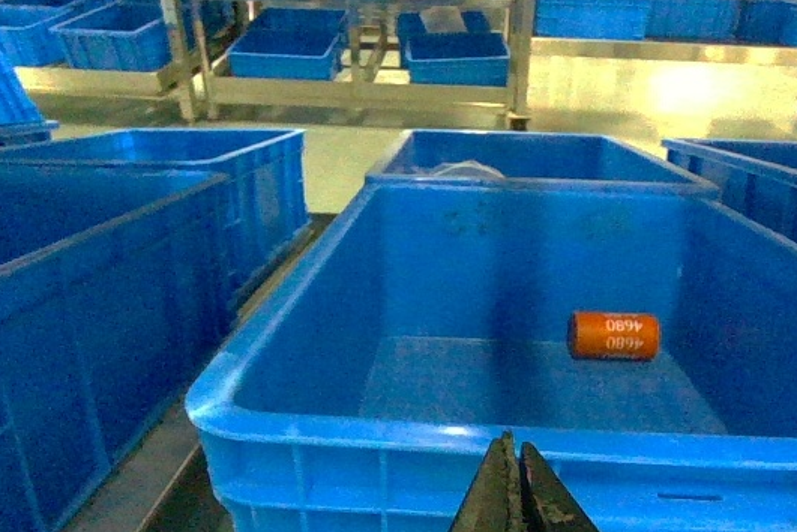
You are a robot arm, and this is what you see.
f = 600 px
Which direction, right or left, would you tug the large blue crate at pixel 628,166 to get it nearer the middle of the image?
left
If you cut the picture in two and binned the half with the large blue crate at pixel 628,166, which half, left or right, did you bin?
right
